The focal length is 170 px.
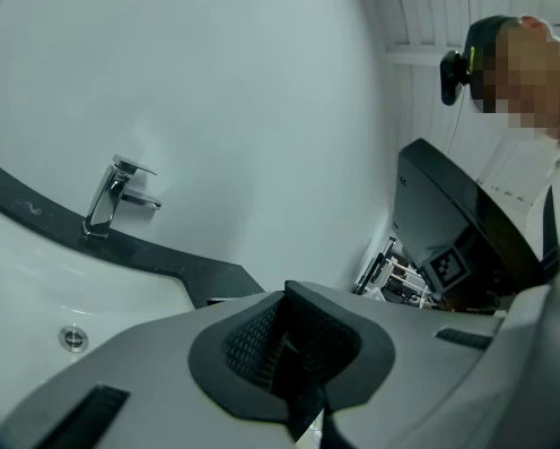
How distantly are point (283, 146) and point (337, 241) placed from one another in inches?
40.88

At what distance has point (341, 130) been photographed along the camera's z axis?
32.19 inches

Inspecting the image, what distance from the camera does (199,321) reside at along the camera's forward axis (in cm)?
7.3

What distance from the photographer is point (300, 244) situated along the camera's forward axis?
38.81 inches

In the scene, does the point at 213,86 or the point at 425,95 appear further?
the point at 425,95

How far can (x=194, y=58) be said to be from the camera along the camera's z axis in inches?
10.70

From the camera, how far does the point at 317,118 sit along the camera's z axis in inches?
25.71

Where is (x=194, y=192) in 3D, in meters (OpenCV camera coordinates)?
(-0.239, -0.084, 0.445)

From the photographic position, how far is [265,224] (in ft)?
2.313

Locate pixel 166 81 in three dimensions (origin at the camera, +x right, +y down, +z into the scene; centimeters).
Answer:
(-26.4, -31.3, 26.6)

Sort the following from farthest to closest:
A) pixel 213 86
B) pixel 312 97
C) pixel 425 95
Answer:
pixel 425 95
pixel 312 97
pixel 213 86

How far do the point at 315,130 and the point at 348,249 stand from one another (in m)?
1.407

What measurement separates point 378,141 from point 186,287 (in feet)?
5.545

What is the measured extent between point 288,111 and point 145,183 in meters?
0.512

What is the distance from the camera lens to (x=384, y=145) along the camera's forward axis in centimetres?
144.8

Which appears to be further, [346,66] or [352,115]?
[352,115]

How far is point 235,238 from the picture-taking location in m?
0.618

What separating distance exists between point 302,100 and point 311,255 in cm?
90.8

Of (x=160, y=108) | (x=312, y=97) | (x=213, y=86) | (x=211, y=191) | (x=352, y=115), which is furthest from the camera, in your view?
(x=352, y=115)

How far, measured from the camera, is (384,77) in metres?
0.950

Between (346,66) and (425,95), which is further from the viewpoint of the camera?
(425,95)

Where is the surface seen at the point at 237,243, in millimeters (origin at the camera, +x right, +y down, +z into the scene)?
(-159, 74, 637)
